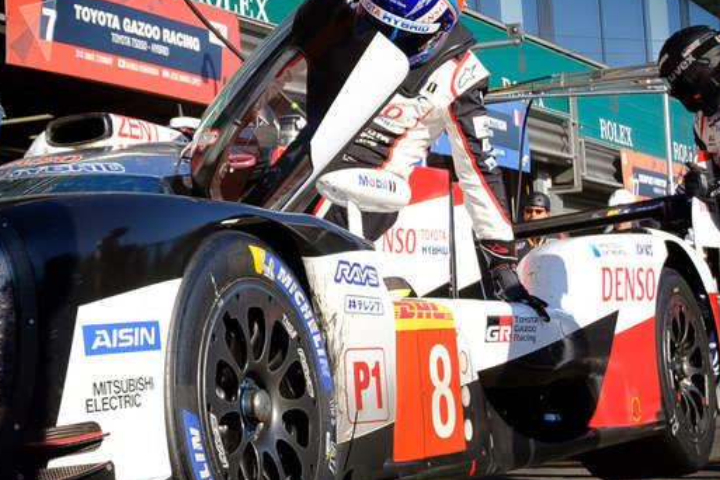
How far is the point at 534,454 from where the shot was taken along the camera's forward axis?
4.34 meters

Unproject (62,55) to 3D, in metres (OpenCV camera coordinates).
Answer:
(-2.36, -1.47, 9.72)

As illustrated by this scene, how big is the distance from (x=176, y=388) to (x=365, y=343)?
87 cm

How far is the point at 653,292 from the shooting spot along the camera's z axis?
5308mm

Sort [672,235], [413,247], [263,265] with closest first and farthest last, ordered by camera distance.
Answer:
1. [263,265]
2. [413,247]
3. [672,235]

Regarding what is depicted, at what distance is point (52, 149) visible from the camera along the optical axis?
4.41 m

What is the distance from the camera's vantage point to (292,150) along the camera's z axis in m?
3.67

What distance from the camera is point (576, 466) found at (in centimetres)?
721

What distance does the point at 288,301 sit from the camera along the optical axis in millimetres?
3117

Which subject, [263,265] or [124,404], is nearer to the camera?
[124,404]

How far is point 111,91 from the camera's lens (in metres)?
10.8

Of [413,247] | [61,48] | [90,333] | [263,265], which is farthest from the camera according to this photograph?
[61,48]

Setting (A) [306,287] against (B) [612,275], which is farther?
(B) [612,275]

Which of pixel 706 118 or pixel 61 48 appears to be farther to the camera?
pixel 61 48

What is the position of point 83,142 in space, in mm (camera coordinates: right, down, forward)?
(-1002, -353, 4430)

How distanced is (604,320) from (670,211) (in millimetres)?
954

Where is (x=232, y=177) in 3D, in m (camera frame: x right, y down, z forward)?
(-0.38, -0.18, 3.61)

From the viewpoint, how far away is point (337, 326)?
329cm

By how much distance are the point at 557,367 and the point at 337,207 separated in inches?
40.6

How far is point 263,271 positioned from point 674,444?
2.90 metres

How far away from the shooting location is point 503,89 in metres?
13.5

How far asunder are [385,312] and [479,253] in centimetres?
155

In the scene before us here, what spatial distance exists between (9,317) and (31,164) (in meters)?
1.58
